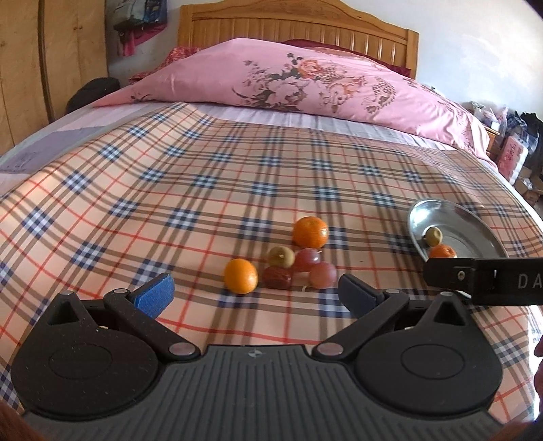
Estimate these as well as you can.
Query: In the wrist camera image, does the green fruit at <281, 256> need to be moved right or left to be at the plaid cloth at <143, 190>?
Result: Left
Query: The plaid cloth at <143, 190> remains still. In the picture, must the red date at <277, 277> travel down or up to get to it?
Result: Up
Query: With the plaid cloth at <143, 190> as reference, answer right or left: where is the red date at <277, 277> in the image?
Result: Right
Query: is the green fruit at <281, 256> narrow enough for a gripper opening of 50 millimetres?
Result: Yes
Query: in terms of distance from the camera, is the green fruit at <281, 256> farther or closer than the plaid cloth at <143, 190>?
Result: Closer
